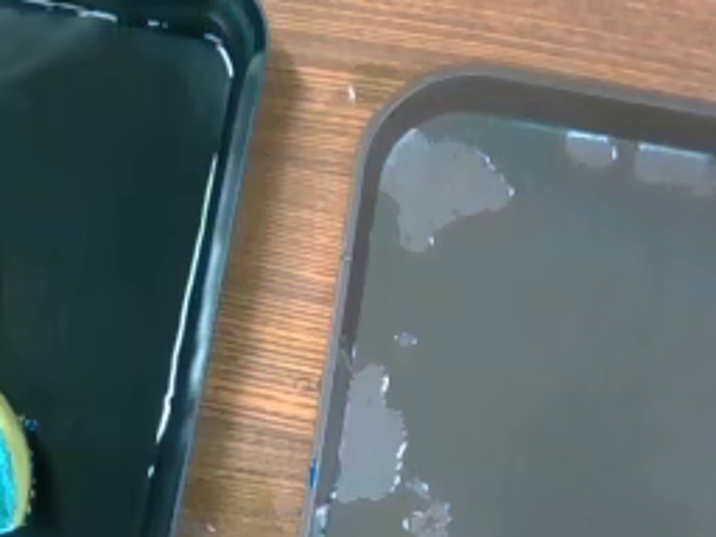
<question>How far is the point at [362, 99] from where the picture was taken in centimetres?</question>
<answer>37 centimeters</answer>
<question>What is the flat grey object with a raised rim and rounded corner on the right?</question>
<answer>A grey tray</answer>
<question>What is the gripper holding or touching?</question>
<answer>No gripper can be clearly made out, so nothing can be seen being held.</answer>
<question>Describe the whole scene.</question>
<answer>Two trays with raised rims sit side by side on a brown wood-grain surface, a very dark one on the left and a grey one with shiny, wet-looking patches on the right. Part of a rounded yellow and blue object shows at the lower left edge.</answer>
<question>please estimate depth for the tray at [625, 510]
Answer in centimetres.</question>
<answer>36 centimeters</answer>
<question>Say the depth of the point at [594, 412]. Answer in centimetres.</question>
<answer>37 centimeters</answer>
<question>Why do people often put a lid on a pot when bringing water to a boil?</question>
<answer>A lid keeps heat in, so the water boils faster.</answer>
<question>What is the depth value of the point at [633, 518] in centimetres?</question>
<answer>36 centimeters</answer>
